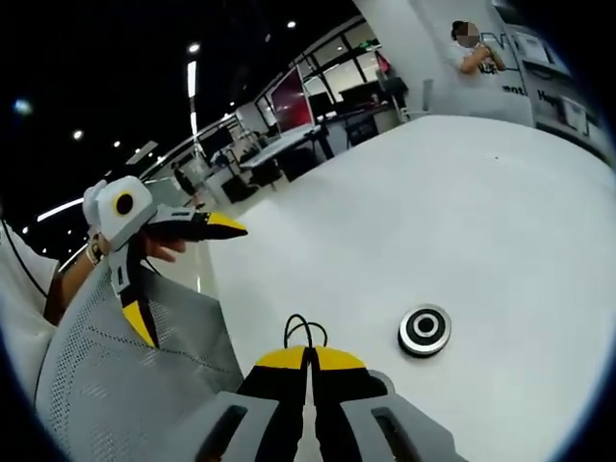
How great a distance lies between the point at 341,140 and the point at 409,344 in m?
1.878

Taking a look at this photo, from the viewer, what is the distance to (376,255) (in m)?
0.225

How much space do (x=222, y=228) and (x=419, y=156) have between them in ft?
1.399

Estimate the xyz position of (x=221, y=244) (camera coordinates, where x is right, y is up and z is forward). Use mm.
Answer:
(-202, -1, 435)

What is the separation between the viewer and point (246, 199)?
116.77 inches

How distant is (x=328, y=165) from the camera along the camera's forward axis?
566 millimetres

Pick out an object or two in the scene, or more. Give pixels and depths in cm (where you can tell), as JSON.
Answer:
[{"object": "wheel", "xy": [424, 329], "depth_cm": 12.2}, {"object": "pinched ring", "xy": [304, 333]}]

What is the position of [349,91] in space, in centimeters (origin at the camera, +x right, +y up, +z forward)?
(51.7, 199.8, 207.9)

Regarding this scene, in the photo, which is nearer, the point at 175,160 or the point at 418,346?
the point at 418,346

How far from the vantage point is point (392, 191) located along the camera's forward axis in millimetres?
318

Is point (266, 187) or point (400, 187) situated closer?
point (400, 187)

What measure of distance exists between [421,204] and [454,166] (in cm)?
15.1

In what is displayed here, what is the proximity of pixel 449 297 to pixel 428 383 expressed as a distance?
0.079 meters

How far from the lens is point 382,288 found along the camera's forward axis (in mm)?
190

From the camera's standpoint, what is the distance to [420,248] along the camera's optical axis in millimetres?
204

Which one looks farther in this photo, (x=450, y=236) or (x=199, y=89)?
(x=199, y=89)

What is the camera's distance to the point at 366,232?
265 mm

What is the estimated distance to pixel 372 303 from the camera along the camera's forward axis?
7.16 inches
